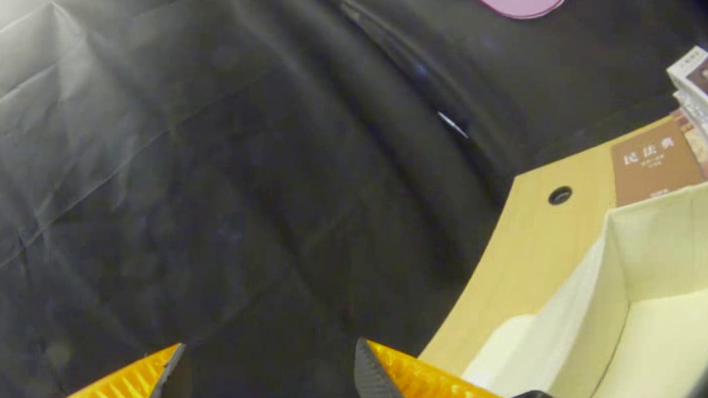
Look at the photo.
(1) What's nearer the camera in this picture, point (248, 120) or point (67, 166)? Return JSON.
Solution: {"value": "point (67, 166)"}
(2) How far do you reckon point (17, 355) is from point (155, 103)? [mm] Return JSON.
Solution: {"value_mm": 640}
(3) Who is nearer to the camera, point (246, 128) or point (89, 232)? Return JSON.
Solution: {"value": "point (89, 232)"}
